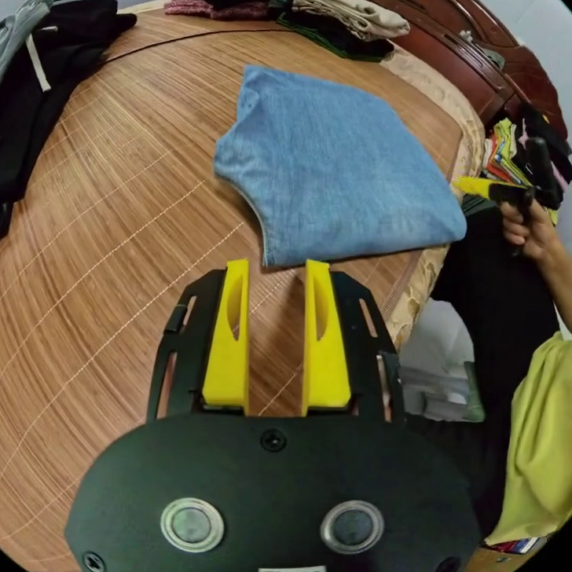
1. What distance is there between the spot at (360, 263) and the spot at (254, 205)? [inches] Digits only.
6.2
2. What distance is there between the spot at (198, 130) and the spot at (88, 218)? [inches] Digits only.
8.2
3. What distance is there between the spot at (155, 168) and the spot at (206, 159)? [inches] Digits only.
2.9
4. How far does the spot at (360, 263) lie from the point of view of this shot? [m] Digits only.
0.286
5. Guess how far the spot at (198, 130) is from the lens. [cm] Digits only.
27.5
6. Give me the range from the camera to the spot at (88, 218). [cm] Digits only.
19.9
